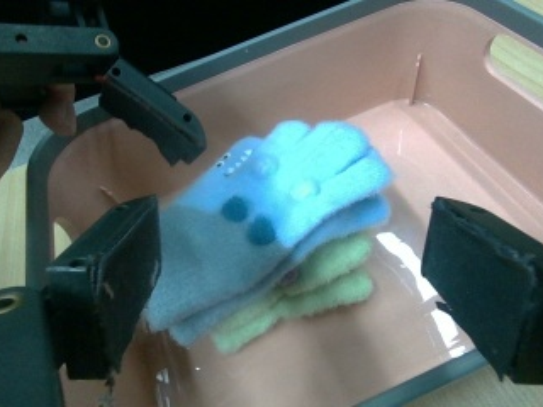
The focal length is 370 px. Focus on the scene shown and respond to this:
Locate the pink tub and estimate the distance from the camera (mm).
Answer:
[440, 77], 257 mm

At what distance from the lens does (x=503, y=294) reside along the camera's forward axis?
72 mm

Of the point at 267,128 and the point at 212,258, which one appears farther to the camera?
the point at 267,128

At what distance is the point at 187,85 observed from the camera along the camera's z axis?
0.217 metres

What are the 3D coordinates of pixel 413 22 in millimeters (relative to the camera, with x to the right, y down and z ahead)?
(92, -117, 241)

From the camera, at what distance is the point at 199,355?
0.664ft

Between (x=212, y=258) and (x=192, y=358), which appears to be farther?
(x=192, y=358)

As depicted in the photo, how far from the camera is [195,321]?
0.155 m

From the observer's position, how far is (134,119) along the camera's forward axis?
13.1 cm

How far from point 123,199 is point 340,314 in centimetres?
16.0

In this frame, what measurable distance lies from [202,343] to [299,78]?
0.571 feet

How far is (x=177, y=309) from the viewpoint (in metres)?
0.147

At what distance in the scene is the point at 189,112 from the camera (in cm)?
12.8

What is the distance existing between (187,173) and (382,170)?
14.6 cm

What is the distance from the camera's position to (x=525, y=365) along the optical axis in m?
0.070

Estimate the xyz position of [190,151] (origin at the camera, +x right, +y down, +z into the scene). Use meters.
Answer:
(-0.029, -0.019, 0.133)

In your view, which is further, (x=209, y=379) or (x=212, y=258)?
(x=209, y=379)

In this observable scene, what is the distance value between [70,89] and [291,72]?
13.9 cm
